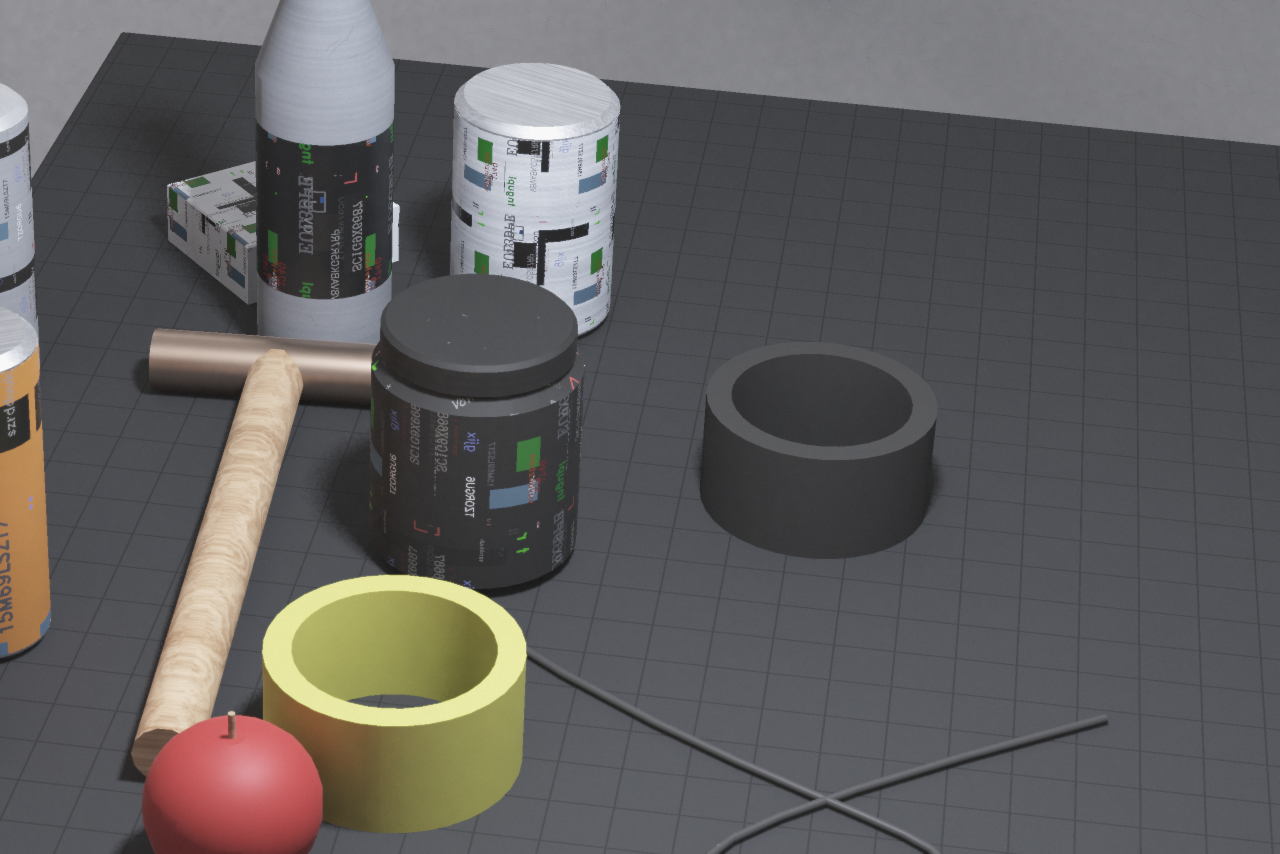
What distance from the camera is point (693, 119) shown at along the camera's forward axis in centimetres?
175.7

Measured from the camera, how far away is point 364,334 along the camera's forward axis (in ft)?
4.954

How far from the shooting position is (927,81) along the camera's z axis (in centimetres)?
376.6

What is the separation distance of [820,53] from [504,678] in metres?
2.636

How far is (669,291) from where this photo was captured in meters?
1.598

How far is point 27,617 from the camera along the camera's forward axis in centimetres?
131.2

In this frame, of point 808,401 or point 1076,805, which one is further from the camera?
point 808,401

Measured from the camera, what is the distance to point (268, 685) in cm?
124.1

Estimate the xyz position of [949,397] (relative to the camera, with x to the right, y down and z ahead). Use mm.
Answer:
(139, -13, 1527)

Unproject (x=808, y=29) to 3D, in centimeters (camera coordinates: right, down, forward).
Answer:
(19.1, -45.1, 386.9)

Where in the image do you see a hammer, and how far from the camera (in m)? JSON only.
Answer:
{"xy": [233, 497], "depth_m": 1.379}

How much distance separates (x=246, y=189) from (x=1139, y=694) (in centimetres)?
51.0

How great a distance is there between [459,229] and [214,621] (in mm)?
293

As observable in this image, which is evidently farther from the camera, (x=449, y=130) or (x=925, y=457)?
(x=449, y=130)

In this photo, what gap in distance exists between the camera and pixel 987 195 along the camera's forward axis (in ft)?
5.576

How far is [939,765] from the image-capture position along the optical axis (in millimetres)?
1285

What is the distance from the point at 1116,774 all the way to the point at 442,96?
629 millimetres
